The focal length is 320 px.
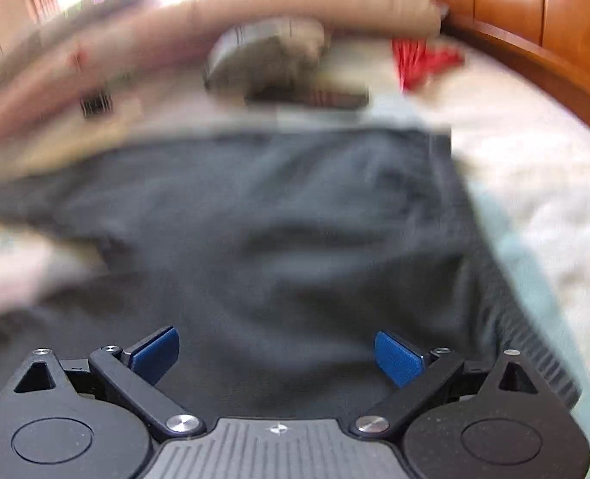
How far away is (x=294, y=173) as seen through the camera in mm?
271

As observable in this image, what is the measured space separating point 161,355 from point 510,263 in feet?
0.695

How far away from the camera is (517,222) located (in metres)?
0.205

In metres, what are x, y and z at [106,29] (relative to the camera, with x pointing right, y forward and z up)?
(-0.463, 0.576, 0.540)

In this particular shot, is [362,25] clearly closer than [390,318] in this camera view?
No

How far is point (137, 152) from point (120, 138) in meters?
0.107

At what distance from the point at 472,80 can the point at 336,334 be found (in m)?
0.499

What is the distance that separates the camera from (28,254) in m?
0.270

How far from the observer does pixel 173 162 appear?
1.074ft

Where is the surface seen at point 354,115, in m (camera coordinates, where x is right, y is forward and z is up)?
(0.072, 0.361, 0.149)

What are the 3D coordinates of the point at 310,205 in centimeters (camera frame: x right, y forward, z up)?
(1.1, 23.4, 2.4)

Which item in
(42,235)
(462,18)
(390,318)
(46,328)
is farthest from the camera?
(462,18)

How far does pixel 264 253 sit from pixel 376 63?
47.4 cm

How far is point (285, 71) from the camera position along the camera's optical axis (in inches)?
17.56

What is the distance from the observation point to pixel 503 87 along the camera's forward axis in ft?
1.339

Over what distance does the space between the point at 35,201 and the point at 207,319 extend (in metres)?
0.368

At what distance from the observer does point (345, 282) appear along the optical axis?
0.177m

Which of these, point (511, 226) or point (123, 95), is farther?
point (123, 95)

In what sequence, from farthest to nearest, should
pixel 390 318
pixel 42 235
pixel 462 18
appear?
pixel 462 18, pixel 42 235, pixel 390 318

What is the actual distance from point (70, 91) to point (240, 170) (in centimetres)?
74.8

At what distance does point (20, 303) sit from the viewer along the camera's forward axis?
8.43 inches

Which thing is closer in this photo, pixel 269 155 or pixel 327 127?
pixel 269 155

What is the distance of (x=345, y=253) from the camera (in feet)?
0.634
